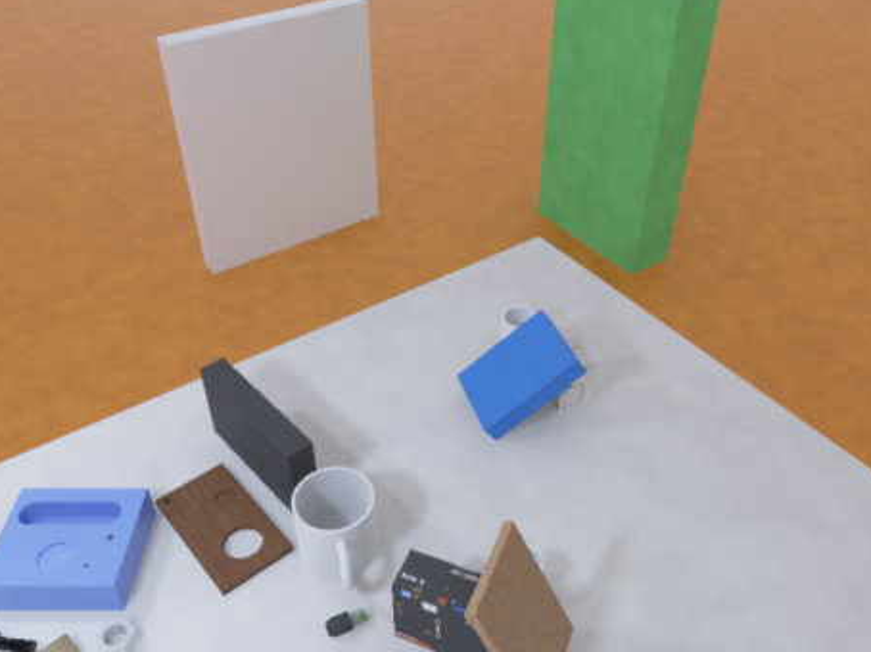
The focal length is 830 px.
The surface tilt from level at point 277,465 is 90°.
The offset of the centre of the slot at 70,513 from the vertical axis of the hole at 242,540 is 0.17 metres.
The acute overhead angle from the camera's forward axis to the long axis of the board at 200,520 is 40°.
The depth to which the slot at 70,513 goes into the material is 0.02 metres.
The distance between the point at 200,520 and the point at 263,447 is 0.10 metres.
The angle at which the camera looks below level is 40°.
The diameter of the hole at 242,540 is 0.04 metres.
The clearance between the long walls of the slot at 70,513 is 0.03 metres.
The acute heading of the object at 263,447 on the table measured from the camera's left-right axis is 48°.
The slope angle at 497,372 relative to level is 36°.
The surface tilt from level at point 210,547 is 0°.
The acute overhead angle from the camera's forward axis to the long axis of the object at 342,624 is 66°.
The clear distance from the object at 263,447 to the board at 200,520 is 0.02 metres.
